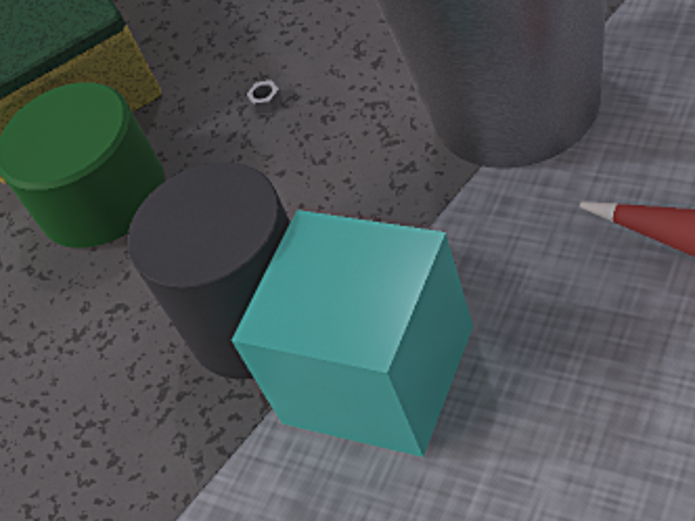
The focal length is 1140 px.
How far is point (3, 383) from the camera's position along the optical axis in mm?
338

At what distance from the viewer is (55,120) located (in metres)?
0.356

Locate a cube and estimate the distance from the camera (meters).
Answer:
(356, 329), 0.266 meters

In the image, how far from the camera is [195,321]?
11.64 inches

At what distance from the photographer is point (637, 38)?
1.176ft

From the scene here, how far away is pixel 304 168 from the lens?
0.360 metres

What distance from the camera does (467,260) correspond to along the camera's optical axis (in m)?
0.323

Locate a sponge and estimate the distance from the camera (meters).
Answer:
(13, 19), 0.383 meters

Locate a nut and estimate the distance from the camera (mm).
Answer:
(260,93), 384 mm

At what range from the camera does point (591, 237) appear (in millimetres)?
317

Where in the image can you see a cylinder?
(208, 254)

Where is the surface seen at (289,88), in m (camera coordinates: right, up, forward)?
(-0.019, 0.057, 0.385)

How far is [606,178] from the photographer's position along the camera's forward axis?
328 millimetres

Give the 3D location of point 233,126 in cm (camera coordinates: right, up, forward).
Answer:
(-3.8, 4.4, 38.1)
